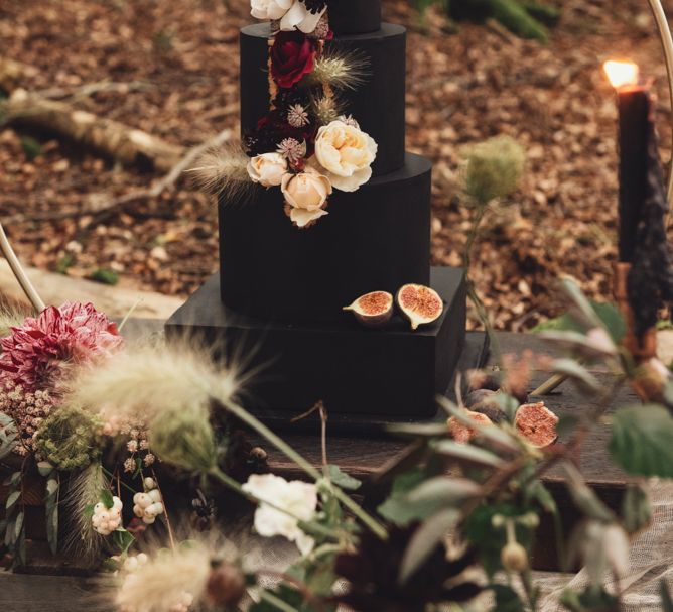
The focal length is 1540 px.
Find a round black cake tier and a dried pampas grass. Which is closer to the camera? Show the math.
Round black cake tier: at (325, 248), depth ≈ 150.1 cm
Dried pampas grass: at (153, 382), depth ≈ 99.9 cm
Depths: 99.9 < 150.1
Answer: dried pampas grass
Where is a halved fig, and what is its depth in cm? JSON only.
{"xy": [373, 309], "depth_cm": 149.2}
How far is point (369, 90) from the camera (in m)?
1.48
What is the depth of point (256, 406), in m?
1.55
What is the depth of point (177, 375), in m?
1.00
